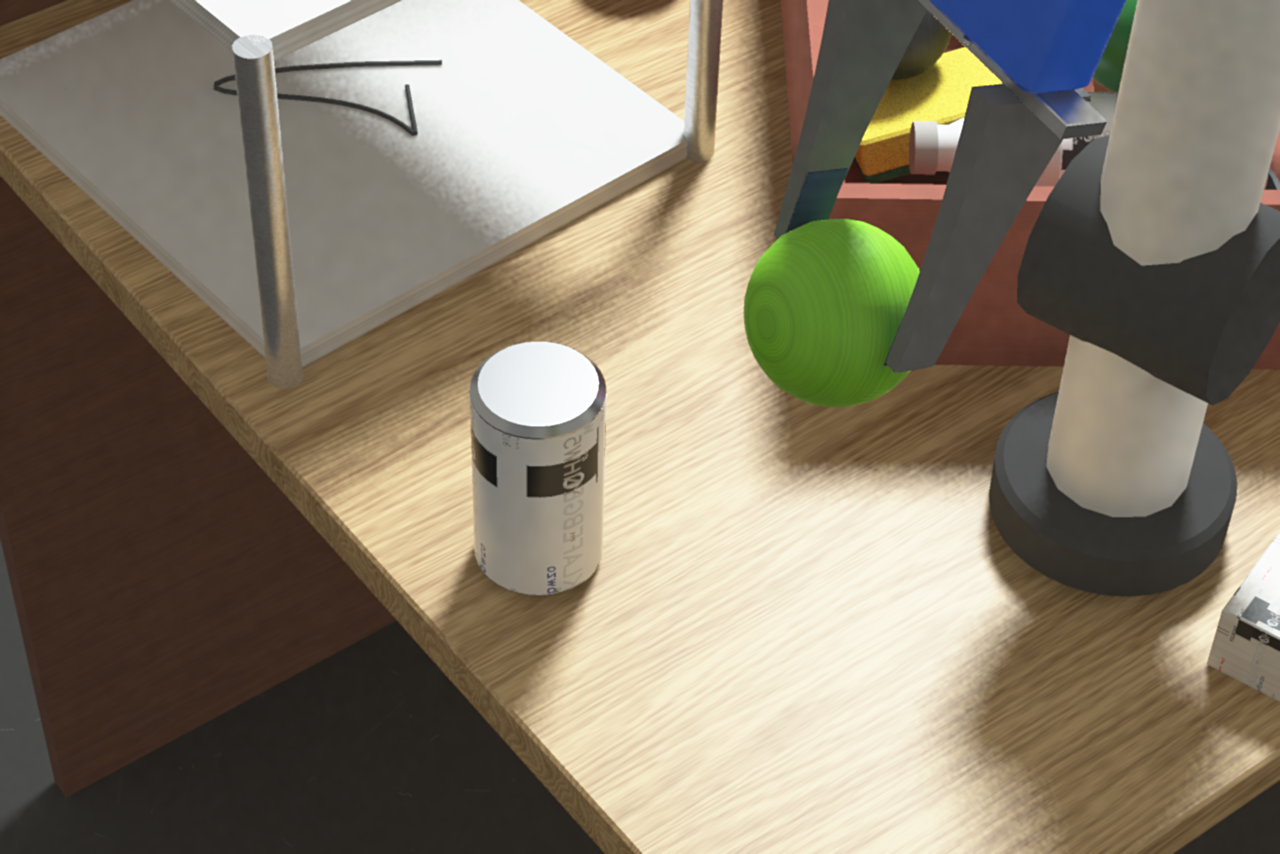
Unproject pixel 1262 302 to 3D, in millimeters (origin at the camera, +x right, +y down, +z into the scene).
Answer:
(292, -58, 1217)

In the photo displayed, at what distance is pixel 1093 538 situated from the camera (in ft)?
4.272

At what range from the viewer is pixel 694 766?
4.065 ft

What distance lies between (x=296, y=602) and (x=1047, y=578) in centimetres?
98.9

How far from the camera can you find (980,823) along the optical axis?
1220mm

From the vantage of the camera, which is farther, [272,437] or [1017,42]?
[272,437]

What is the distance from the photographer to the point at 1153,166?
1162mm

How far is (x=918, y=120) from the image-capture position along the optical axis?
1.509 meters

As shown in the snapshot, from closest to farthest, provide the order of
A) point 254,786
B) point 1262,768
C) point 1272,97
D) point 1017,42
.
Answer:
point 1017,42 → point 1272,97 → point 1262,768 → point 254,786

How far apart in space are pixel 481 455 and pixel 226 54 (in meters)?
0.455

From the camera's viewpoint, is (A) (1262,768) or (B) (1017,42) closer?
(B) (1017,42)

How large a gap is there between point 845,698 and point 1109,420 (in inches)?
7.40

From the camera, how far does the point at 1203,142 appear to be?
3.746 feet

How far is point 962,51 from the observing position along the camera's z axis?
1559 millimetres

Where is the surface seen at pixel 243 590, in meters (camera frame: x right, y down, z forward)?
(-0.326, 0.134, 2.127)

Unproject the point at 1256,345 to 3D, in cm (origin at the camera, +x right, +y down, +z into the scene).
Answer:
(29.7, -3.9, 124.6)

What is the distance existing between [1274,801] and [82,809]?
99.3 centimetres

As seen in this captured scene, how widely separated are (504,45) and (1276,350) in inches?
20.05

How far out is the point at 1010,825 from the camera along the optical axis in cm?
122.0

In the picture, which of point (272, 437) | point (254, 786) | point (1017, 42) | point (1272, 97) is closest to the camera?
point (1017, 42)

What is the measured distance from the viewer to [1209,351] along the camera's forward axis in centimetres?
118.9

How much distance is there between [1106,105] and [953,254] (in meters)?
0.616
